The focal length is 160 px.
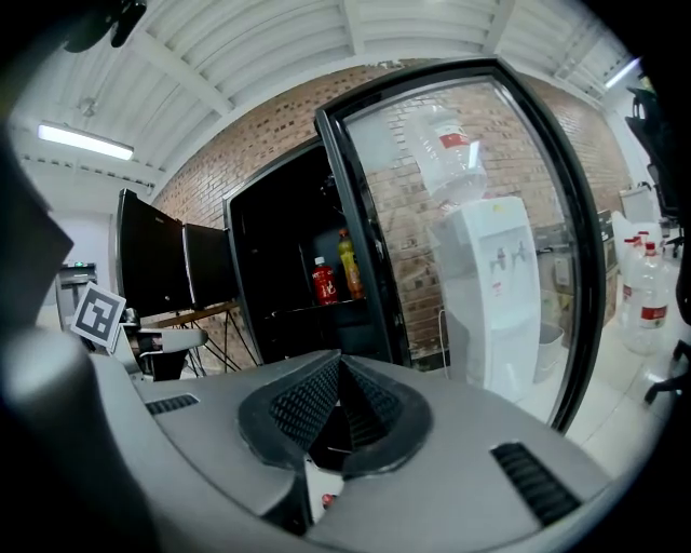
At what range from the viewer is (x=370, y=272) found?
0.223m

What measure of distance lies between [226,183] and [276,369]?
176.2 centimetres

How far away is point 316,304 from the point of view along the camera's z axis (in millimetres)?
680

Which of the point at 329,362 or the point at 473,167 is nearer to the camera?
the point at 329,362

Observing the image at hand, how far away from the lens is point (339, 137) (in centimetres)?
23.5

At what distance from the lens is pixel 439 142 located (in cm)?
19.4

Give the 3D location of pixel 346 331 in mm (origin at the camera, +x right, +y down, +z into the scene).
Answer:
(5, 253, 678)

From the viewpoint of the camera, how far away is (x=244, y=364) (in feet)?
4.368

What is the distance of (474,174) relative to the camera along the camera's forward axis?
184 mm

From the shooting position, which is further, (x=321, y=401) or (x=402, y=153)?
(x=402, y=153)

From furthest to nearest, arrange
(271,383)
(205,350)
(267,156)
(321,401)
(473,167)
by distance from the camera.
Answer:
1. (205,350)
2. (267,156)
3. (473,167)
4. (321,401)
5. (271,383)

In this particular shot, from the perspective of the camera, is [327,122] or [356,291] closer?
[327,122]

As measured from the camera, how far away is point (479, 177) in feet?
0.598

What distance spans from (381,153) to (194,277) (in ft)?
3.877

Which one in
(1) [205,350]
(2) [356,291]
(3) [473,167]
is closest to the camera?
(3) [473,167]

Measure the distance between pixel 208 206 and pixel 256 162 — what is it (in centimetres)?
66.4

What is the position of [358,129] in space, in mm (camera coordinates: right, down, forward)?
(25, -251, 231)

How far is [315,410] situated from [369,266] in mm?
178

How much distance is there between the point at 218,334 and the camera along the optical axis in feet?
4.647

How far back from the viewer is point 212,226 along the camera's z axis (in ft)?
4.131

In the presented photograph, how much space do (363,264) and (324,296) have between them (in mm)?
318

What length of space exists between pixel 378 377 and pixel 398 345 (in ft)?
0.610

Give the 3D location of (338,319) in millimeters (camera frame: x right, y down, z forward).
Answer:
(-27, 200, 682)
